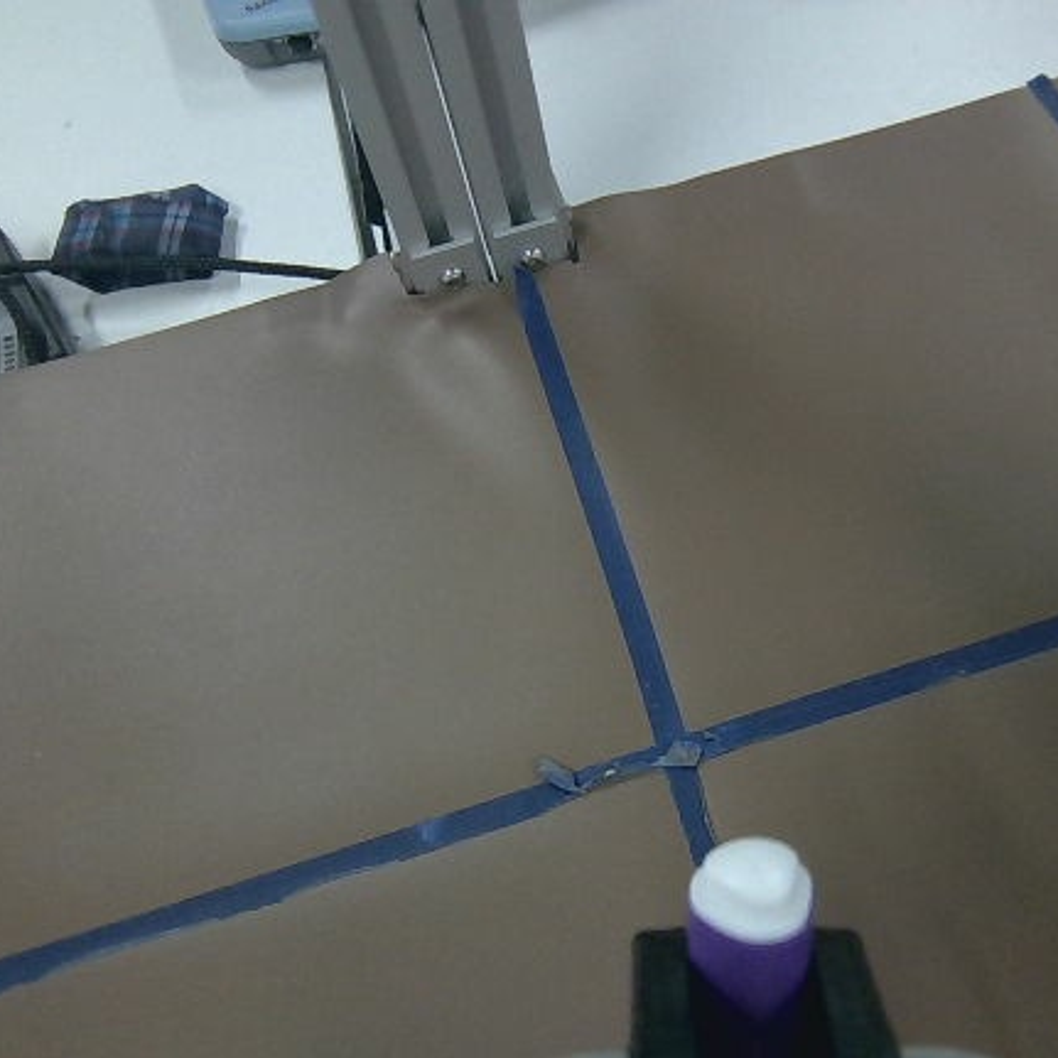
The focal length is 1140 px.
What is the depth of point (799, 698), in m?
0.360
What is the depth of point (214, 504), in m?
0.417
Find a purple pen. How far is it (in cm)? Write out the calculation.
Position in the image: (752, 889)
Edge pixels: (698, 1007), (796, 1007)
Span in pixels = 796 - 698 = 98 px
True span ≈ 1.2 cm
Distance from the camera = focal length × true span / span in pixels = 1140 × 1.2 / 98 = 14.0 cm
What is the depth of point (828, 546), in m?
0.385
